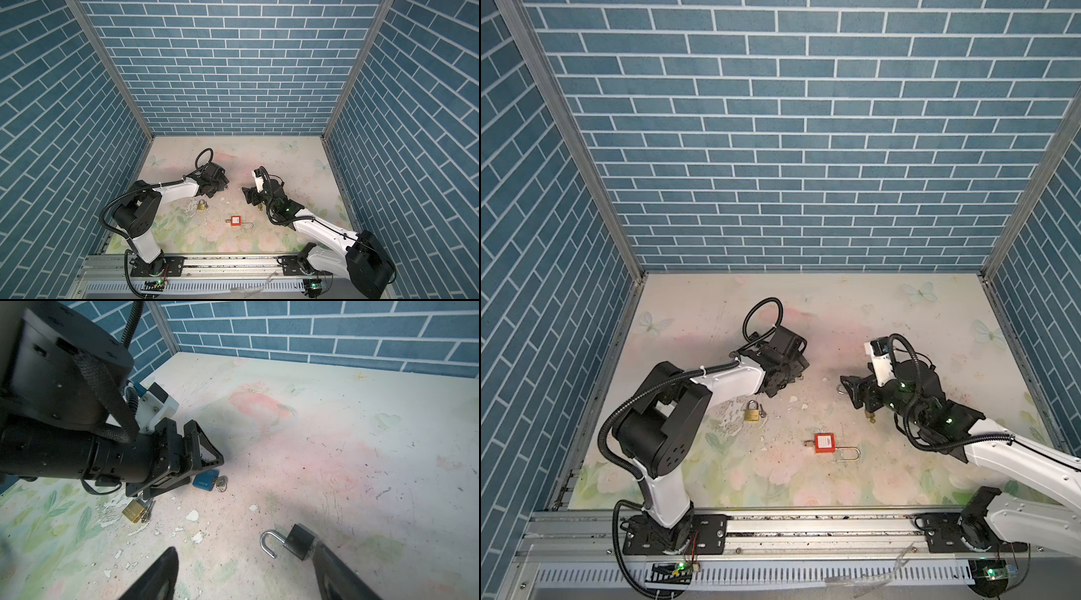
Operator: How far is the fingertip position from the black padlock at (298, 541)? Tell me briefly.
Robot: My estimate: 0.15m.
